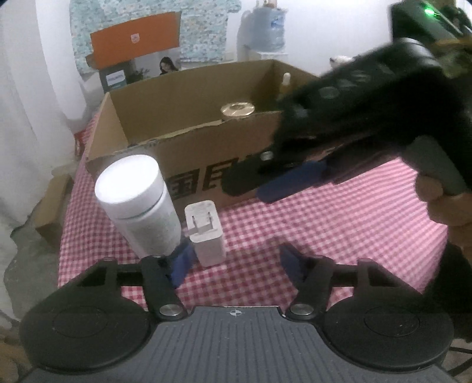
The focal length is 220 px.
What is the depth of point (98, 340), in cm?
4.1
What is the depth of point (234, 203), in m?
0.261
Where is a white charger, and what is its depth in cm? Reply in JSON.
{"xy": [204, 232], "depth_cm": 18.5}
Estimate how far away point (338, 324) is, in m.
0.052
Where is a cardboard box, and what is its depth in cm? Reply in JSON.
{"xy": [188, 144], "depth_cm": 17.9}
